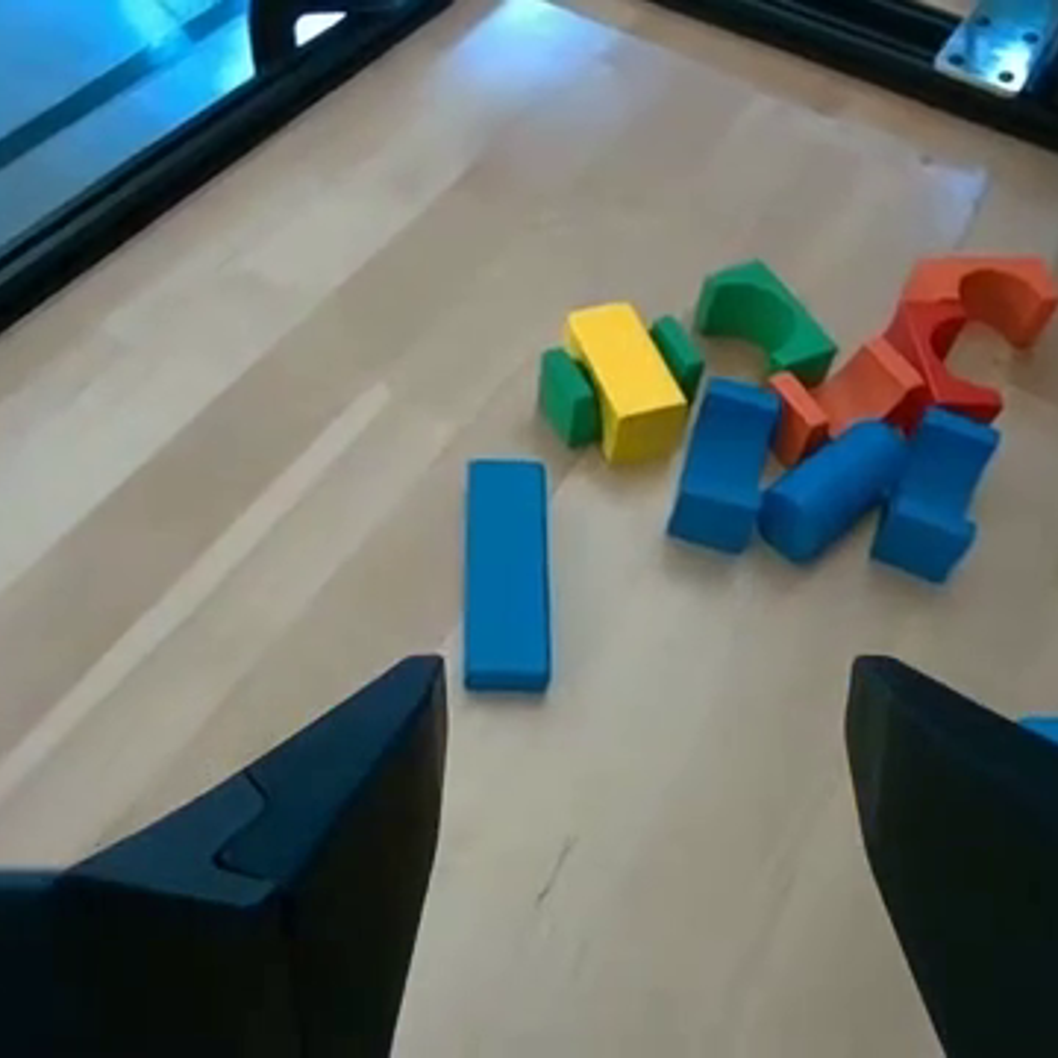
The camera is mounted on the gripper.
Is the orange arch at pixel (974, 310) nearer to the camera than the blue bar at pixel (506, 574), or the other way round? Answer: blue bar
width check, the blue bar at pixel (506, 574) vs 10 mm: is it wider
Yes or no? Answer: yes
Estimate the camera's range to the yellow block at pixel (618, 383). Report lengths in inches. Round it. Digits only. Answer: 15
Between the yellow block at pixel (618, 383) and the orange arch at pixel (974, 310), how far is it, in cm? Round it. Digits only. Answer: 20
